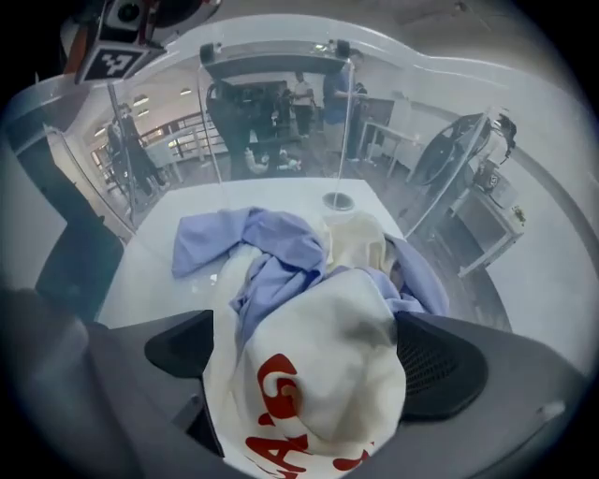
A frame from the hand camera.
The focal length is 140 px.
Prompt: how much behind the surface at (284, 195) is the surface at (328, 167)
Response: 113 mm

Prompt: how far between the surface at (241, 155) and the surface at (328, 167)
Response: 433 mm

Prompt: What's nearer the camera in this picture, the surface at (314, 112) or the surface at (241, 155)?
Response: The surface at (314, 112)

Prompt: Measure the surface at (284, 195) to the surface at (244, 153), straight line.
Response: 313 mm

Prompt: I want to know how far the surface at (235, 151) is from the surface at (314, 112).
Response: 396 mm

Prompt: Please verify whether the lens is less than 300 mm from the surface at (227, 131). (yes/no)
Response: No

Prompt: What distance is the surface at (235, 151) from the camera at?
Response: 564 mm

